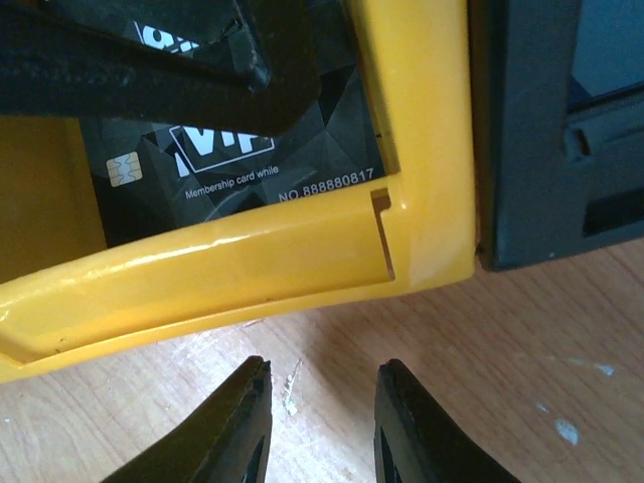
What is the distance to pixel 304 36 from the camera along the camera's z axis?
69 millimetres

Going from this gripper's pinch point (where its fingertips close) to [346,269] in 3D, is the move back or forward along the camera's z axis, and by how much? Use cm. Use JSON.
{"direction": "back", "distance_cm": 2.3}

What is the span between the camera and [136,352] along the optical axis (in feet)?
0.411

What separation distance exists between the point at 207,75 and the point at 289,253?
33 mm

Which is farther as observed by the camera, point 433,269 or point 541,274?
point 541,274

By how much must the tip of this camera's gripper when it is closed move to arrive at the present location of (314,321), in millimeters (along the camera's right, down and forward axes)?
(-4, -9, 17)

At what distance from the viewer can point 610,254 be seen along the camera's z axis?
0.097 m

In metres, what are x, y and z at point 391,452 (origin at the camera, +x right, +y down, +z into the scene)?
(0.014, 0.043, 0.080)

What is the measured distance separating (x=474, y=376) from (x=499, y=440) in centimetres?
1.7

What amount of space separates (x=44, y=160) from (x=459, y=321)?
0.415 feet

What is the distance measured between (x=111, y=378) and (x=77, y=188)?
62 mm

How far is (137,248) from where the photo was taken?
74mm

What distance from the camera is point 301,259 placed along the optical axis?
72 millimetres

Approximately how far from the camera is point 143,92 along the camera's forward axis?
0.193 ft

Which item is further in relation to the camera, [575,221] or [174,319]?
[174,319]

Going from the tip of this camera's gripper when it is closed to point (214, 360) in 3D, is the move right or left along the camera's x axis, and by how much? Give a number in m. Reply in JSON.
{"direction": "left", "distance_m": 0.034}

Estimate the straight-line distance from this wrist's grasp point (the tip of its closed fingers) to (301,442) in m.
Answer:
0.032

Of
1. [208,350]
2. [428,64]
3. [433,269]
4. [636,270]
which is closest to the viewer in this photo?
[428,64]

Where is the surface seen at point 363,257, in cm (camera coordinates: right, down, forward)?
(0.8, 0.3, 7.1)

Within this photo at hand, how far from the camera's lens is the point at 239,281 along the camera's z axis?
0.076 meters

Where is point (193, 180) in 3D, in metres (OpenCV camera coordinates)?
(-0.037, -0.017, 0.113)

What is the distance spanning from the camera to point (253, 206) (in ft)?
0.364

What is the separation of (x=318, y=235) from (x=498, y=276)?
0.059 metres

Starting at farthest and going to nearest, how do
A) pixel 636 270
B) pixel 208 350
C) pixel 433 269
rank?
pixel 208 350 > pixel 636 270 > pixel 433 269

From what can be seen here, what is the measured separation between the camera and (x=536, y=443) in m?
0.099

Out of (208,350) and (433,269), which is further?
(208,350)
